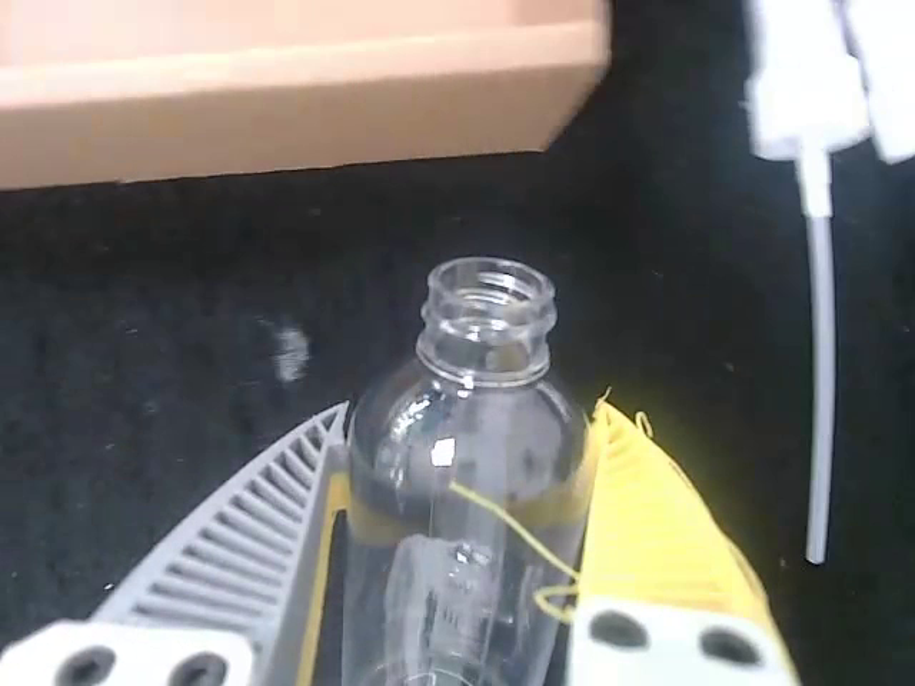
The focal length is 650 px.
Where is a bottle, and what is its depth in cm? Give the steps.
Location: (443, 579)
Opposite edges: (350, 470), (587, 475)
Apparent span = √((587 - 350)² + (475 - 470)²) = 237 px
Physical span ≈ 4.0 cm
Distance = focal length · physical span / apparent span = 650 · 4.0 / 237 = 11.0 cm
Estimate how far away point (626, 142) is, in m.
0.169
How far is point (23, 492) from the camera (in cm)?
16.1
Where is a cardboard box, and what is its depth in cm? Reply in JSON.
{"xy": [122, 89], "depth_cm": 10.8}
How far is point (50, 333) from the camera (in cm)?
16.3
